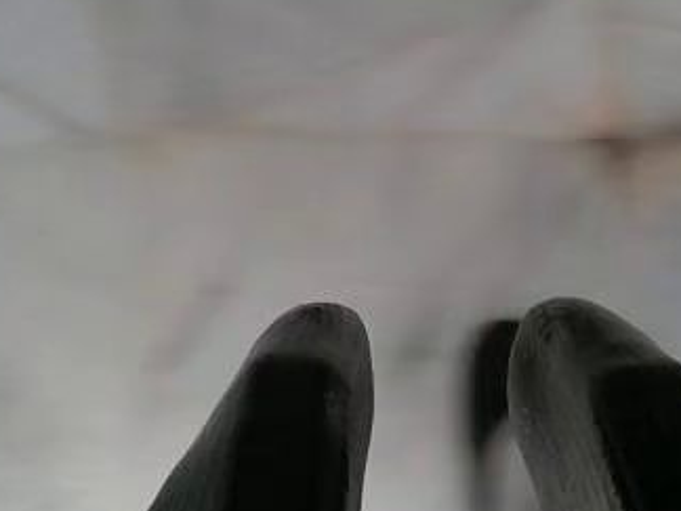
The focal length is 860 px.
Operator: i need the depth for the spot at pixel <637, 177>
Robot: Around 643 mm.
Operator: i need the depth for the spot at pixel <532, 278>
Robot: Around 633 mm.
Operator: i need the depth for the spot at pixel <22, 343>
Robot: Around 720 mm.
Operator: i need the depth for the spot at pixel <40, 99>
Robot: Around 747 mm.
